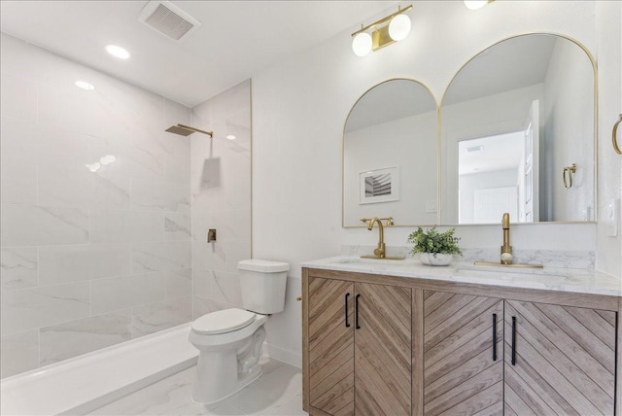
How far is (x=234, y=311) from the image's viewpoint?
2.04 meters

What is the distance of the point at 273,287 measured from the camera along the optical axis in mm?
2168

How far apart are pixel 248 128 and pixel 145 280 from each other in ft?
5.59

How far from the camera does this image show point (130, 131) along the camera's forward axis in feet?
8.63

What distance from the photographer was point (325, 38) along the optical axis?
2.08m

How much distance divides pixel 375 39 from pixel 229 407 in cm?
244

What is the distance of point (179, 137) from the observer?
303 centimetres

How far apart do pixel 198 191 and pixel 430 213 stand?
2353 mm

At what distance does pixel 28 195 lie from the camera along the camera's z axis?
2037 mm

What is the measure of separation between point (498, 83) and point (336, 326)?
1515 mm

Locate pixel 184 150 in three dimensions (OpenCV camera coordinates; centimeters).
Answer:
(-137, -62, 308)

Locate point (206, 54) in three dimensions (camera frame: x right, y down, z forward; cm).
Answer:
(-82, -121, 225)

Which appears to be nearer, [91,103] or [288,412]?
[288,412]

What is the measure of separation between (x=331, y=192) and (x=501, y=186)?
1.01 m

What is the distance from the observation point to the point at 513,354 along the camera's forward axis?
40.5 inches

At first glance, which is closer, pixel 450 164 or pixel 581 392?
pixel 581 392

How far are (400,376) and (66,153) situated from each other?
2760mm

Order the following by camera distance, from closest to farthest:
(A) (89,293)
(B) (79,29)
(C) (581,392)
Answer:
(C) (581,392)
(B) (79,29)
(A) (89,293)

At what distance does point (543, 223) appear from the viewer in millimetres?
1352

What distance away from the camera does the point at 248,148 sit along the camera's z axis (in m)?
2.59

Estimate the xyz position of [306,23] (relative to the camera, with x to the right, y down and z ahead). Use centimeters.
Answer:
(-3, -124, 193)

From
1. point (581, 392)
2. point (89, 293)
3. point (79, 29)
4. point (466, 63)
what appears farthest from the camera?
point (89, 293)

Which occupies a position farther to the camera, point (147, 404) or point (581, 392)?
point (147, 404)
